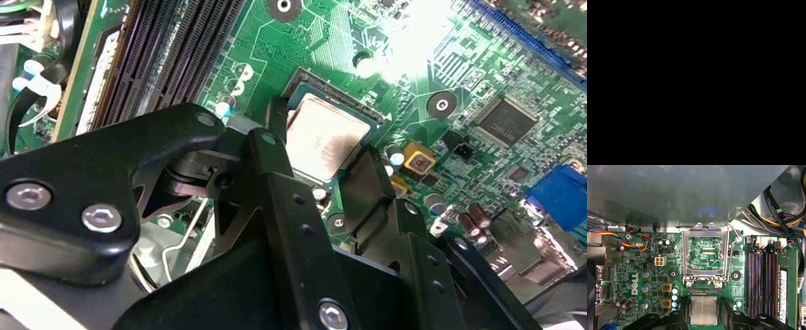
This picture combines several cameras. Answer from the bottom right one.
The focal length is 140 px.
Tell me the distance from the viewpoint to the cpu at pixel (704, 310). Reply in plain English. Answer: Approximately 6.0 inches.
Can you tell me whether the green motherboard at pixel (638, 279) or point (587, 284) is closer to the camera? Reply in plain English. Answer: Point (587, 284) is closer to the camera.
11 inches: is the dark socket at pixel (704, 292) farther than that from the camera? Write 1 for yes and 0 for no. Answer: 0
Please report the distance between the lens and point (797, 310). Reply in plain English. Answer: Maybe 5.2 inches.
